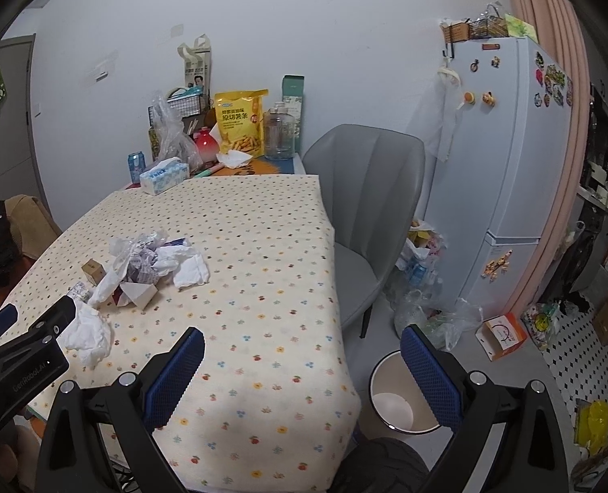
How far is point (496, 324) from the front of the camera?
3.217 feet

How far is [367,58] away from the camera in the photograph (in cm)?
88.4

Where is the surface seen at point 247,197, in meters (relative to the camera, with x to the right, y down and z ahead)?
(-0.134, -0.117, 0.579)

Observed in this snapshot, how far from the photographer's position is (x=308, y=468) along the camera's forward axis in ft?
0.452

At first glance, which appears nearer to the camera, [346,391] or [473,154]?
[346,391]

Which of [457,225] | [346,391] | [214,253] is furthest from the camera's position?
[457,225]

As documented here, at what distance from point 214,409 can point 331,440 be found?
0.108 meters

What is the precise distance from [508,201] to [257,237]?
0.916 metres

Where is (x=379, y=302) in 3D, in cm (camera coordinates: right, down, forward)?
(41.7, 30.7, 131.0)

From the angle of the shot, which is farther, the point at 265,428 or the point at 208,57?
the point at 208,57

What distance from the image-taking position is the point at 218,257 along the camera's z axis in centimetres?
37.6

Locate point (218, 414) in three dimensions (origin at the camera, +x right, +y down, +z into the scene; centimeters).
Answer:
(-7.7, 15.0, 17.6)

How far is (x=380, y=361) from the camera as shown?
55.9 centimetres

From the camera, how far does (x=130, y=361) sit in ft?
0.672

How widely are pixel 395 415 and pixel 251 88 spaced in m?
1.405

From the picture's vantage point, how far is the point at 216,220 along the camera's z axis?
482mm

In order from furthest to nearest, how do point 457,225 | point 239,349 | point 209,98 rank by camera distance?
point 457,225
point 209,98
point 239,349

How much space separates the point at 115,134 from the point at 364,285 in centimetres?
144.3

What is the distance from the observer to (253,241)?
0.417 m

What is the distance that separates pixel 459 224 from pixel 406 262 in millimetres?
330

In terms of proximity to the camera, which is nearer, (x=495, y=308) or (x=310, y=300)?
(x=310, y=300)

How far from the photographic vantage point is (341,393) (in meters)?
0.208

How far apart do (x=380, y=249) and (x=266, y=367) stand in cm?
66.7
